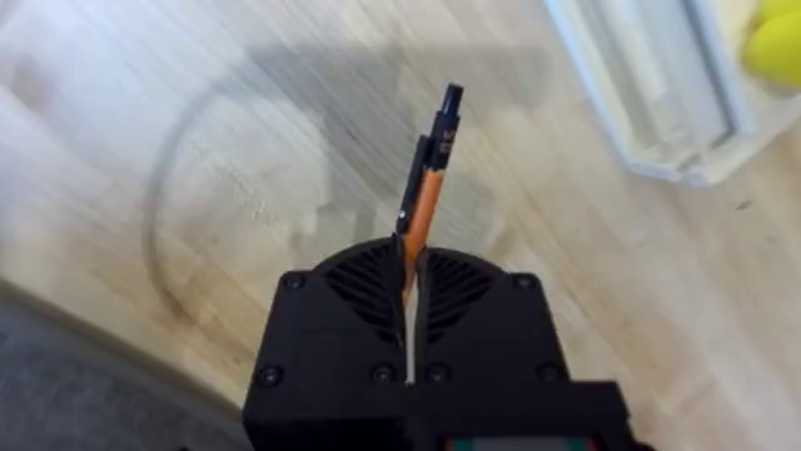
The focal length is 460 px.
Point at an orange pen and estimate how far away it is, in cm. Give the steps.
Location: (432, 155)
Edges: (406, 187), (438, 196)
Size in the image = sqrt((438 - 406)^2 + (196 - 187)^2) = 33 px
Actual size ≈ 1.3 cm
Depth = focal length * actual size / size in the image = 460 * 1.3 / 33 = 18.1 cm
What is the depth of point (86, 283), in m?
0.237
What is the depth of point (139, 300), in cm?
24.5
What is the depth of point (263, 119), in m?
0.230
